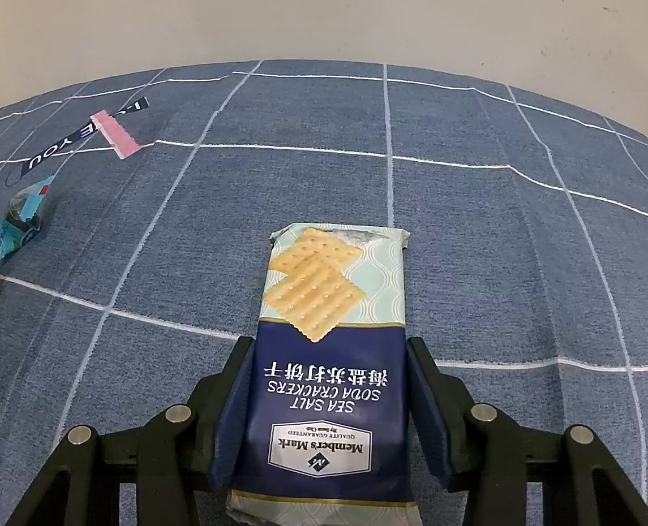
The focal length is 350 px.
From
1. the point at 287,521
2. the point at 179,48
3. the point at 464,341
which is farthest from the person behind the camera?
the point at 179,48

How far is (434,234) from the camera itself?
0.539ft

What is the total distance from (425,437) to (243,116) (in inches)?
9.24

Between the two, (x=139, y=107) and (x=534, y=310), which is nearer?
(x=534, y=310)

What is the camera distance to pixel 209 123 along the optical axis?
23.2cm

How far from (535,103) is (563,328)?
247mm

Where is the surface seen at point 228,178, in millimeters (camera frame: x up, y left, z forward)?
(49, 55, 192)

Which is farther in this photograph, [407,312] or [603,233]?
[603,233]

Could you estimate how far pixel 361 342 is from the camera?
112 millimetres

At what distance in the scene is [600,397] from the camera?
0.352 feet

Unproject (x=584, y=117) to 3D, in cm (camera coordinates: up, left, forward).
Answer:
(14.7, -26.5, 26.0)

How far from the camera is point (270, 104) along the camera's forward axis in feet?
0.809

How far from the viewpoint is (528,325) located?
5.20 inches

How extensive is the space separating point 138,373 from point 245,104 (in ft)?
0.695

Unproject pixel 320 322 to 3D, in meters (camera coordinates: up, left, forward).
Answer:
(-0.020, 0.001, 0.117)

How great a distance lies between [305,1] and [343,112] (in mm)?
147

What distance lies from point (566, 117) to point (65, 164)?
0.448 meters

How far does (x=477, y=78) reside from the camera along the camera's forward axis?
0.949ft

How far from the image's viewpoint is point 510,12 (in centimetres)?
23.1

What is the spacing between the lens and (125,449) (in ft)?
0.215

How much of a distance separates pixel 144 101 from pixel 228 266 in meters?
0.232

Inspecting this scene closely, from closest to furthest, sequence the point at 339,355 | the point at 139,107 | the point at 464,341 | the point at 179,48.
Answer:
the point at 339,355 < the point at 464,341 < the point at 139,107 < the point at 179,48
